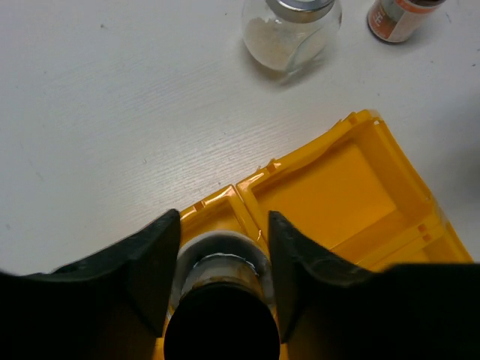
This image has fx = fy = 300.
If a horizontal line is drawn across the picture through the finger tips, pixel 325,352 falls below it.
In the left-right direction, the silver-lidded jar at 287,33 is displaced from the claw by 5.4cm right.
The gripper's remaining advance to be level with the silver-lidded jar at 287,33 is 20.5cm.
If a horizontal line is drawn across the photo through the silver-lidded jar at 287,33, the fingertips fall below it.
